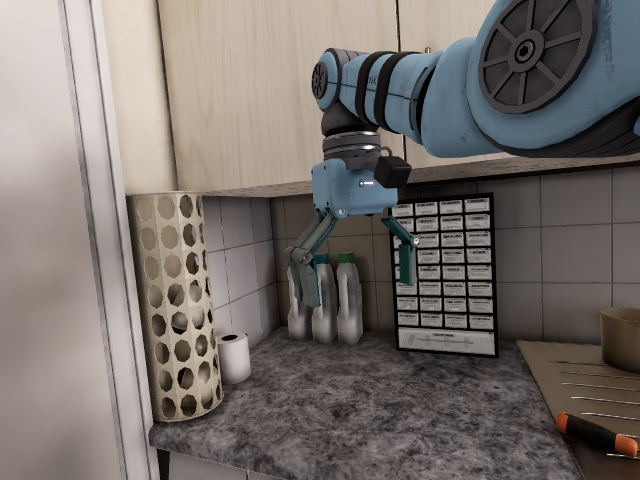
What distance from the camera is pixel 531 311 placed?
37.29 inches

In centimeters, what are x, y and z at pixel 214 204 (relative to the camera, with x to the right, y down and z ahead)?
(-29.2, -9.8, 92.4)

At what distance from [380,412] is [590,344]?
0.650 metres

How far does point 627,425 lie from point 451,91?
2.389ft

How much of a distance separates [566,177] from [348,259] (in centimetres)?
62.7

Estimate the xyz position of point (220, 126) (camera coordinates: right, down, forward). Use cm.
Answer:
(-22.0, -25.1, 74.0)

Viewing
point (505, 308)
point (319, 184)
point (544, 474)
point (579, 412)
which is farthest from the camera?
point (505, 308)

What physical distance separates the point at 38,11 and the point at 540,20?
0.705 metres

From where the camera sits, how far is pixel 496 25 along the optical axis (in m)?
0.152

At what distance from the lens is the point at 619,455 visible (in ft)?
1.694

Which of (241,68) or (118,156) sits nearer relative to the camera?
(118,156)

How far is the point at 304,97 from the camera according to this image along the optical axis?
663mm

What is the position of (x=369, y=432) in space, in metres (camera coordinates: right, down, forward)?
(0.091, 0.356, 0.617)

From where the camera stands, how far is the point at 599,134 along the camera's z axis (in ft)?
0.433

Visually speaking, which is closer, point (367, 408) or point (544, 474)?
point (544, 474)

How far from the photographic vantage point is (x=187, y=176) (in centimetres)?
78.6

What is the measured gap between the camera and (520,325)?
961mm

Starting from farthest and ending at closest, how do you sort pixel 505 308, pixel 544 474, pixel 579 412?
pixel 505 308, pixel 579 412, pixel 544 474

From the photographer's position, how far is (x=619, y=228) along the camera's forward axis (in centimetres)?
85.6

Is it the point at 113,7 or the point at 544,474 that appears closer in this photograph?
the point at 544,474

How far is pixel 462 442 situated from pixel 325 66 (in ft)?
2.039

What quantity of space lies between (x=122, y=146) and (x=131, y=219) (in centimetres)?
15.2

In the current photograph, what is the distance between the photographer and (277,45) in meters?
0.672
